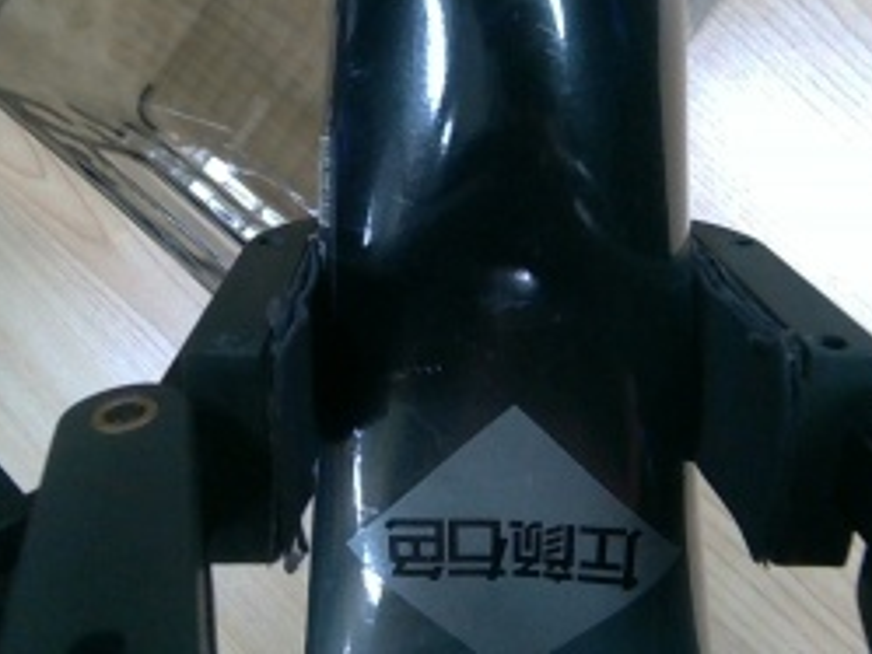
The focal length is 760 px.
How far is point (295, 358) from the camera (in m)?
0.076
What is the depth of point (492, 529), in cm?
7.6
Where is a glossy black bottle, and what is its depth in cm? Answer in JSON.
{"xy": [502, 215], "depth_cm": 7.9}
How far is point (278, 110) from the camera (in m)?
0.270
